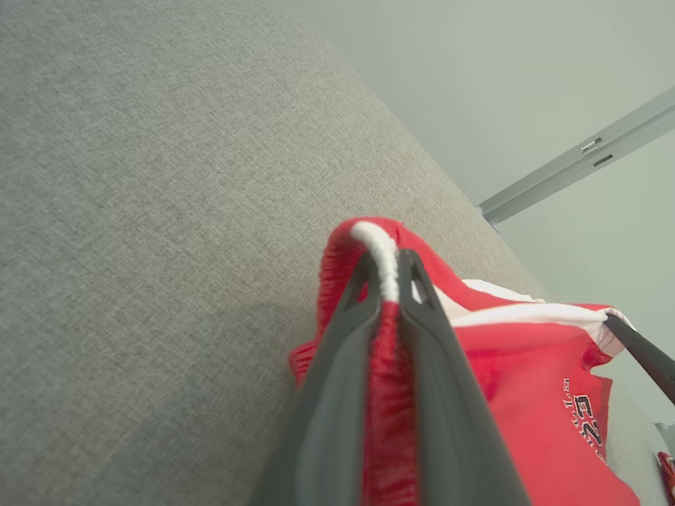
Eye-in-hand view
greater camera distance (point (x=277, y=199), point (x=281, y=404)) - Point (x=277, y=199).
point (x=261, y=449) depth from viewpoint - 13 centimeters.
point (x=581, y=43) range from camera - 46 centimeters.
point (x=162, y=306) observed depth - 13 centimeters.
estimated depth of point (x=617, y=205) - 60 centimeters.
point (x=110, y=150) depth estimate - 14 centimeters.
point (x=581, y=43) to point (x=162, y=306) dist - 64 centimeters.
